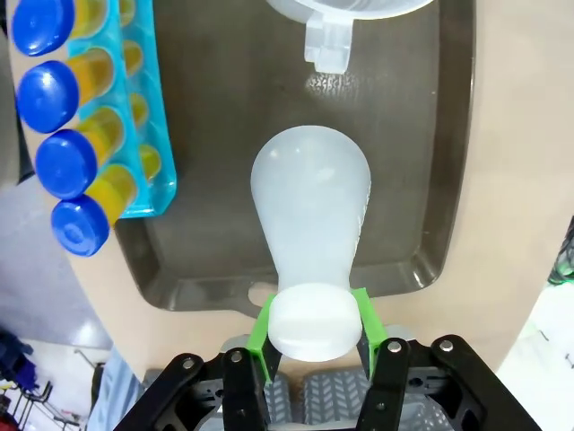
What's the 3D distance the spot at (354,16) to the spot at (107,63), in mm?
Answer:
Roughly 138 millimetres.
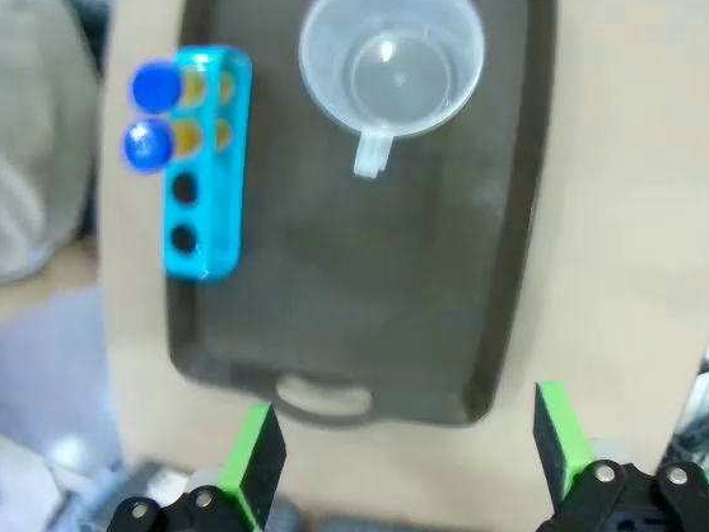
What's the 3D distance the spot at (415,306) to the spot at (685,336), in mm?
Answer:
Roughly 261 millimetres.
